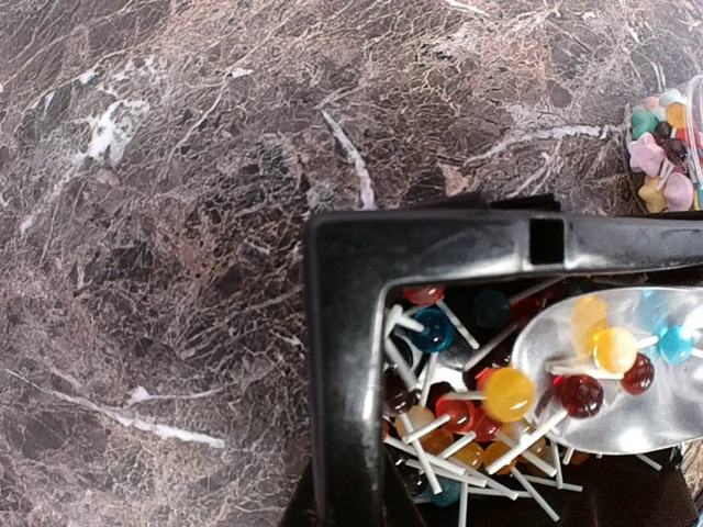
[INFO] depth of the surface at x=103, y=323: 13.5 centimeters.
[INFO] estimated depth of the surface at x=359, y=111: 14.8 centimeters.
[INFO] camera depth of the surface at x=401, y=426: 11.3 centimeters.
[INFO] Distance (the surface at x=403, y=157, the surface at x=103, y=323): 14.4 centimeters.
[INFO] distance from the surface at x=338, y=92 to the surface at x=667, y=204: 18.5 centimeters.
